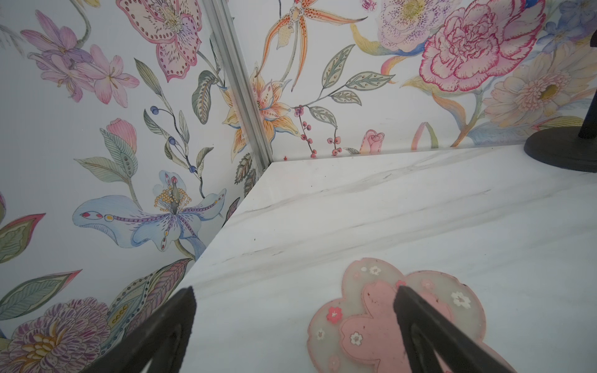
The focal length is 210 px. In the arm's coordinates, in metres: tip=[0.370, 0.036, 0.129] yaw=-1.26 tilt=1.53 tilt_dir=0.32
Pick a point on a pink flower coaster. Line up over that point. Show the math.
Pink flower coaster: pixel (355, 337)
Spot straight below the gripper: below the picture
Gap right in the picture ≈ 0.030 m
Gap up in the picture ≈ 0.041 m
Picture right, in the arm's axes = (cos(yaw), sin(yaw)) = (cos(-1.26), sin(-1.26)) = (0.306, -0.952)
Picture up, in the arm's axes = (-sin(yaw), cos(yaw)) = (0.952, 0.306)
Move = gap right * picture right + gap up * picture up = 0.030 * (0.306, -0.952) + 0.041 * (0.952, 0.306) = (0.048, -0.016) m
New position = tip + move = (0.370, 0.036) + (0.048, -0.016) = (0.418, 0.020) m
Distance to move = sqrt(0.048^2 + (-0.016)^2) = 0.051 m
Already lined up (within 0.02 m)? 0.051 >= 0.02, so no
